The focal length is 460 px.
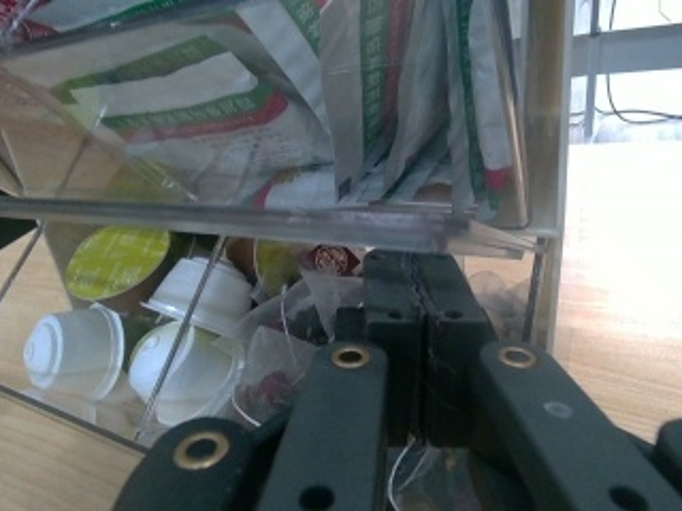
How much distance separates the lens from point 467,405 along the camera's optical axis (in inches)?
3.11

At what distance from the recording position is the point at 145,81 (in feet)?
0.386

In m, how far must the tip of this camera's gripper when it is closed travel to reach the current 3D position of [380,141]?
0.042

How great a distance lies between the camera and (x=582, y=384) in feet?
0.744

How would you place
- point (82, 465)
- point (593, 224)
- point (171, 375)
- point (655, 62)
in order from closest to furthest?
point (171, 375), point (82, 465), point (593, 224), point (655, 62)

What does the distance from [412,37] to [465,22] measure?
0.012 meters

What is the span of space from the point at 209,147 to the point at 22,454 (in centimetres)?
25.8

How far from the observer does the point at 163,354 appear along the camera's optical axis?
0.679ft

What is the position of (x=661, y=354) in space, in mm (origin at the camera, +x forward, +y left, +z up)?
(229, -165, -51)

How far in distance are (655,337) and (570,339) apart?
0.043 meters

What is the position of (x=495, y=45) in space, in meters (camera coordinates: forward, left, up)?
(0.095, -0.032, 0.044)

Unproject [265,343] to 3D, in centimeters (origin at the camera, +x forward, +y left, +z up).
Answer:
(17.4, 2.8, -3.3)

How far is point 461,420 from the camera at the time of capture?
0.080 meters

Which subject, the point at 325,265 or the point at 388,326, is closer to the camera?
the point at 388,326

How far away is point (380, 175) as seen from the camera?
0.138 m

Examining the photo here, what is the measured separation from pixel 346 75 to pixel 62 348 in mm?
209

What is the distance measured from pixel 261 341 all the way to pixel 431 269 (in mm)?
91

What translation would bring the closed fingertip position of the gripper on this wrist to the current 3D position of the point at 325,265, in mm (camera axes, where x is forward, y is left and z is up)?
(103, 22, 2)

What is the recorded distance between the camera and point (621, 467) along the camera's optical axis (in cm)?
4.8

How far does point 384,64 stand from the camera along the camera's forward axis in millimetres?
105

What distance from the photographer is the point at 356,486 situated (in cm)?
4.8

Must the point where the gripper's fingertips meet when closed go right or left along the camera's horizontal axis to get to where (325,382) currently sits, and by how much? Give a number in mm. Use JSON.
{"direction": "left", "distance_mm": 17}

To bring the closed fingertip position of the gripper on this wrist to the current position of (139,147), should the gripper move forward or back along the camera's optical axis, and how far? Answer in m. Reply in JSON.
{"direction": "forward", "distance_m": 0.036}

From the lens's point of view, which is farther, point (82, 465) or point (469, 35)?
point (82, 465)

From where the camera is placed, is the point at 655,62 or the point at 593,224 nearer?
the point at 593,224

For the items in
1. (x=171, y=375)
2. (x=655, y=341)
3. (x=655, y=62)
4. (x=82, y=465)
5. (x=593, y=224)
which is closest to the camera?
(x=171, y=375)

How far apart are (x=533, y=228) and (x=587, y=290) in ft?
0.589
